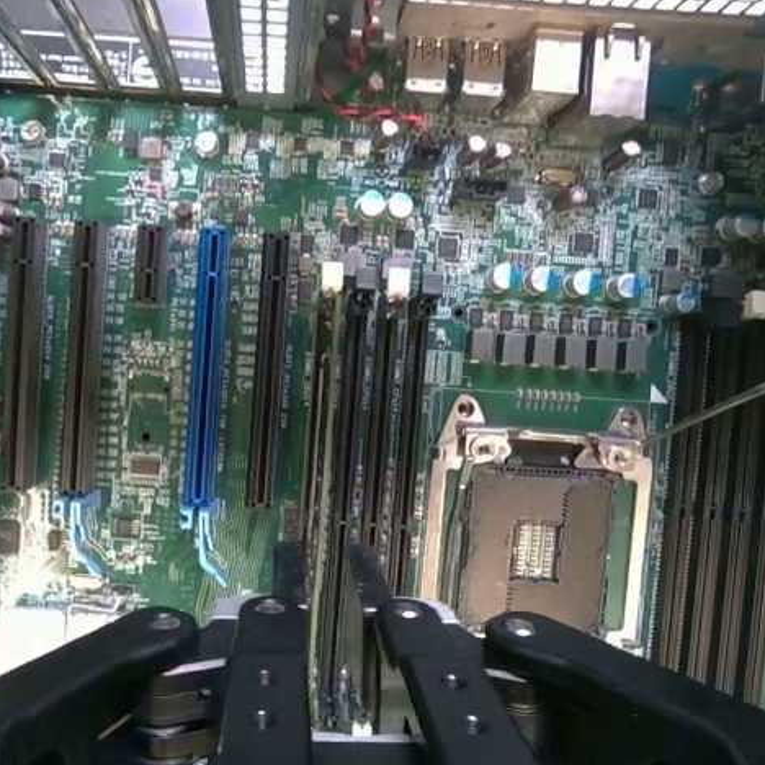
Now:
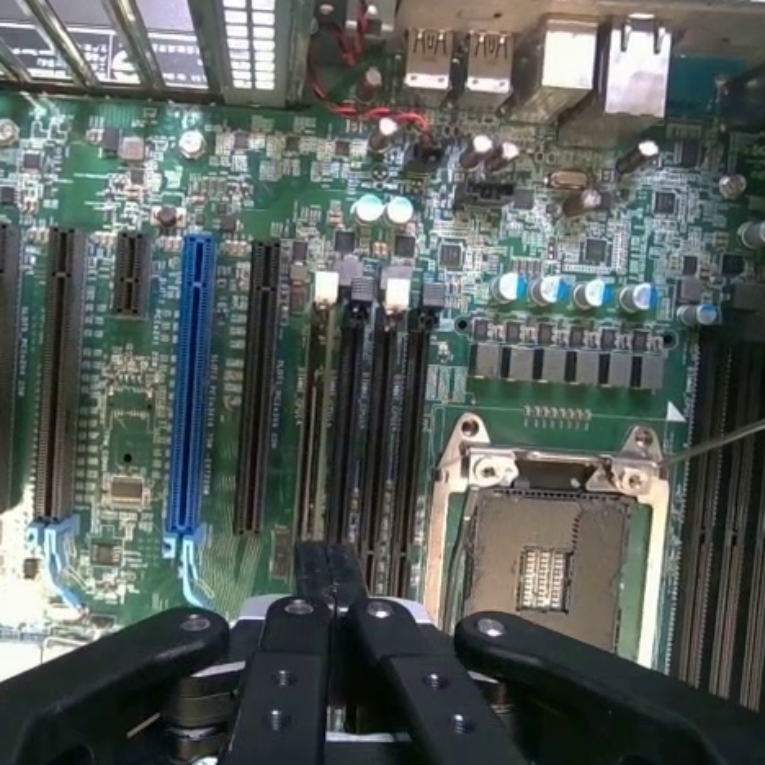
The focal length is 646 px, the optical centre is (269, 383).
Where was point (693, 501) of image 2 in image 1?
[675, 477]
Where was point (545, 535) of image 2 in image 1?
[536, 509]
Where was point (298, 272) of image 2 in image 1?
[305, 263]
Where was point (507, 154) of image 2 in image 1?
[500, 153]
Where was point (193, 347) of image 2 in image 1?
[208, 333]
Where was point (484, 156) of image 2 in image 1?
[479, 155]
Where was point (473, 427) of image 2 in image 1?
[469, 408]
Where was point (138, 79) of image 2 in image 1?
[156, 83]
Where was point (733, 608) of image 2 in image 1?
[712, 578]
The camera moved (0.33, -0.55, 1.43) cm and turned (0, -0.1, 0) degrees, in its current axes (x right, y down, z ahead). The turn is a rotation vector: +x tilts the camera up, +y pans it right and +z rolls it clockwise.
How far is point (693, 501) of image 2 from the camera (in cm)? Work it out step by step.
Match in image 1: (675, 477)
Lens distortion: small
Corrected for the turn = (675, 477) rotated by (0, 0.1, 0) degrees = (677, 477)
Disparity in y = 477 - 501 = -24 px
Pixels from centre = 477 - 383 = 94 px
Depth = (focal length × move down - pixels from centre × move ahead) / disparity = (646 × (-0.55) - 94 × 1.43) / (-24) = (-355.3 - 134.42) / (-24) = -489.72 / (-24) = 20.4 cm
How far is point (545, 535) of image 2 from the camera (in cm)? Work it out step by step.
Match in image 1: (536, 509)
Lens distortion: small
Corrected for the turn = (536, 509) rotated by (0, 0.1, 0) degrees = (537, 509)
Disparity in y = 509 - 535 = -26 px
Pixels from centre = 509 - 383 = 126 px
Depth = (focal length × move down - pixels from centre × move ahead) / disparity = (646 × (-0.55) - 126 × 1.43) / (-26) = (-355.3 - 180.18) / (-26) = -535.48 / (-26) = 20.6 cm
